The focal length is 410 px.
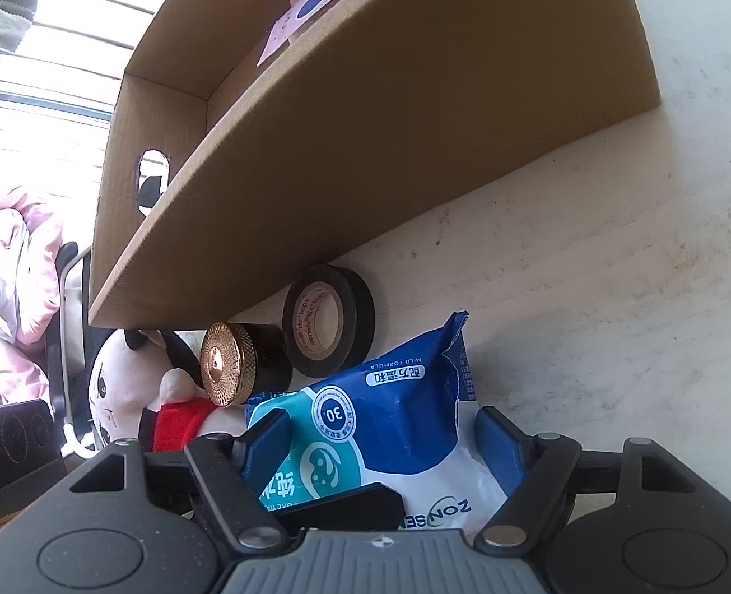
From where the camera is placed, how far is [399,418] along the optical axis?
0.11 metres

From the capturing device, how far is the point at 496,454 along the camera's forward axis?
0.10m

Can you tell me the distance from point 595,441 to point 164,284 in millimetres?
209

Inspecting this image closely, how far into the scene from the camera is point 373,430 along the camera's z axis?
116 mm

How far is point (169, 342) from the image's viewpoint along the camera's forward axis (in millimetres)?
263

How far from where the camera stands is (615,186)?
0.409 ft

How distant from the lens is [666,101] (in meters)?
0.11

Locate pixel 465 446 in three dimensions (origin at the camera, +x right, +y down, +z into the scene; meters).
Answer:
(0.029, 0.044, 0.114)

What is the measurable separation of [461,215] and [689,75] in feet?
0.37

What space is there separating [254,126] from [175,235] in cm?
7.1

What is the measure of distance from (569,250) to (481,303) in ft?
0.14

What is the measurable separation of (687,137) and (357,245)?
0.16 meters

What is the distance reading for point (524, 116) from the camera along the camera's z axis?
0.12m

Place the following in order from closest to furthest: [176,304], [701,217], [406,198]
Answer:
[701,217] < [406,198] < [176,304]

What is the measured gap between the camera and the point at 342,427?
122 millimetres

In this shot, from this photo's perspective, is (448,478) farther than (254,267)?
No

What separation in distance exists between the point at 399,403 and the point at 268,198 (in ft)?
0.28

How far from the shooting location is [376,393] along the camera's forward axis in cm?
11.6

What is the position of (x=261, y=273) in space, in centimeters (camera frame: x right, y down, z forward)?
(-5.5, -1.3, 21.6)

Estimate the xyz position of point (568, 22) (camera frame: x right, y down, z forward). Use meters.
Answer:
(0.048, -0.069, 0.077)

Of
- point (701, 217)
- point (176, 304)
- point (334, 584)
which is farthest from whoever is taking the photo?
point (176, 304)

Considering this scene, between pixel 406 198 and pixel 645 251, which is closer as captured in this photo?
pixel 645 251

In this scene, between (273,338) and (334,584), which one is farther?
(273,338)
